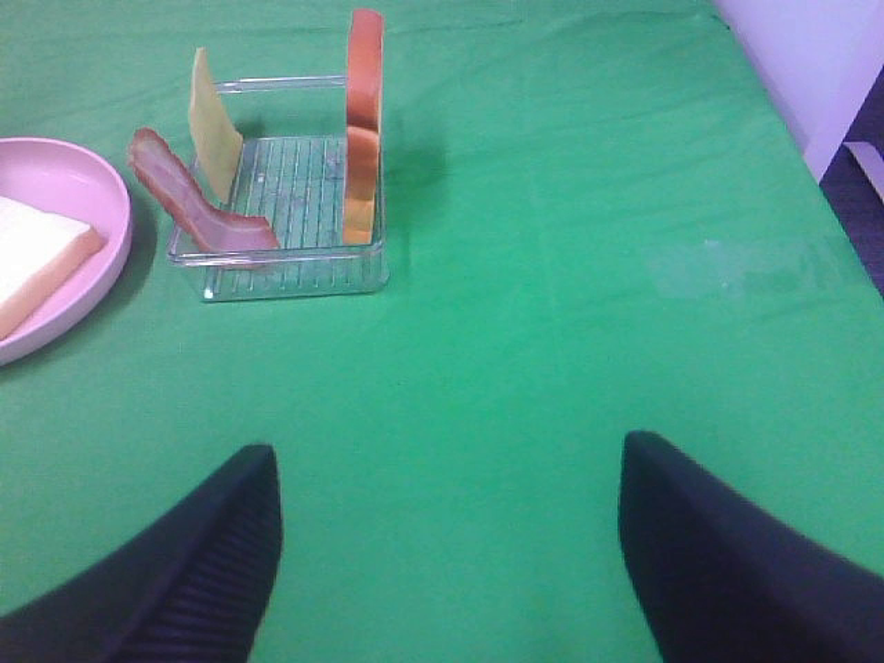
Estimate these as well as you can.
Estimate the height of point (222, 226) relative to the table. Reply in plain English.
Its height is 2.3 cm.
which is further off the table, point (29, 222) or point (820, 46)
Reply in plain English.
Point (820, 46) is higher.
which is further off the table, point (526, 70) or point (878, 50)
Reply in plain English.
It's point (878, 50).
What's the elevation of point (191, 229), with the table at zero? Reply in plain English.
Its height is 4.1 cm.
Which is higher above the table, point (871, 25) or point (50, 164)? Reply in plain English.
Point (871, 25) is higher.
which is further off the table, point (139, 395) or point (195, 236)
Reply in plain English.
It's point (195, 236).
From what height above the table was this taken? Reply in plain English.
The camera is at 35.1 cm.
